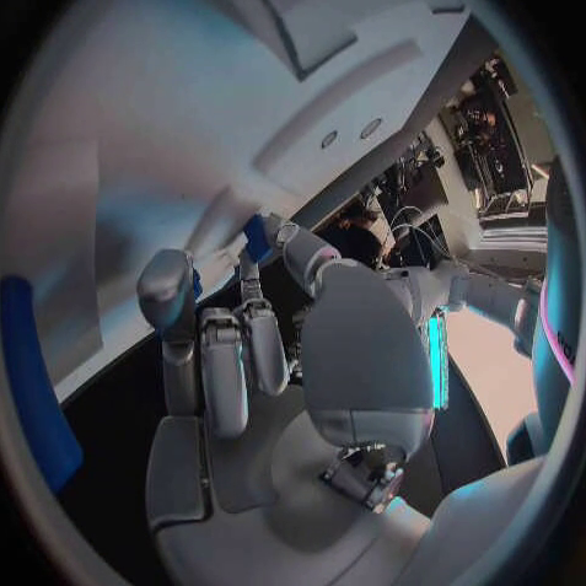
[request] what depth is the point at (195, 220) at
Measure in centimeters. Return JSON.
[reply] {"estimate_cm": 8.4}
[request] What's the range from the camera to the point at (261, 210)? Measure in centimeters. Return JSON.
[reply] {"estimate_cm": 13.9}
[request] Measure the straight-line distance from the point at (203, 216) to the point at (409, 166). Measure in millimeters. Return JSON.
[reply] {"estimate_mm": 1498}
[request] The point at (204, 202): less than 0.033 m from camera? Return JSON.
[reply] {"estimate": false}
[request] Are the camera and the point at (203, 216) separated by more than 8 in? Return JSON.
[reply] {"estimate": false}
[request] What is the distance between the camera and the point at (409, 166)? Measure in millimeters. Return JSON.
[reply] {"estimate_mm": 952}
